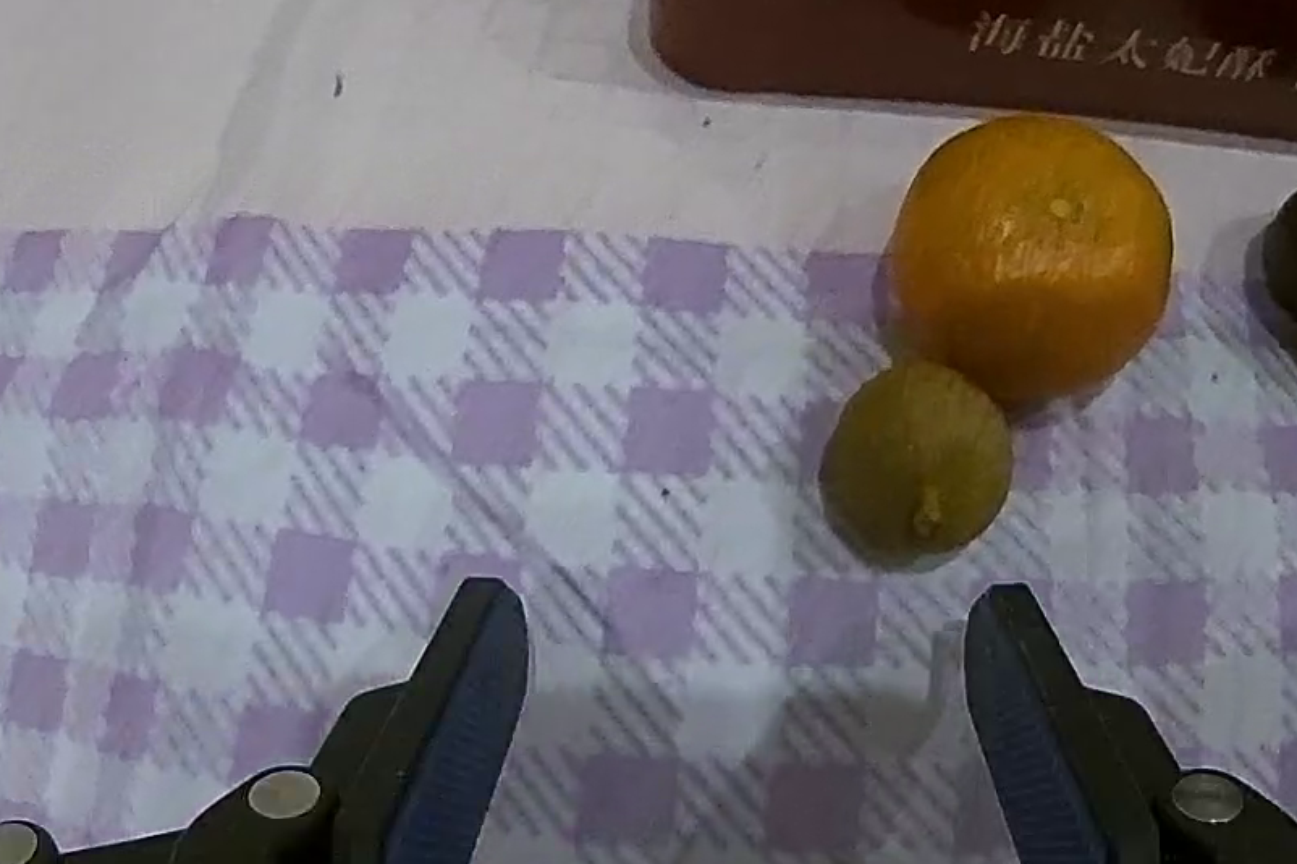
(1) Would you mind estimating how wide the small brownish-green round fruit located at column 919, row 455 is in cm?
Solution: Probably around 2.5 centimeters.
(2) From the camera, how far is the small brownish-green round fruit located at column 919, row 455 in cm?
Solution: It's about 12.5 centimeters away.
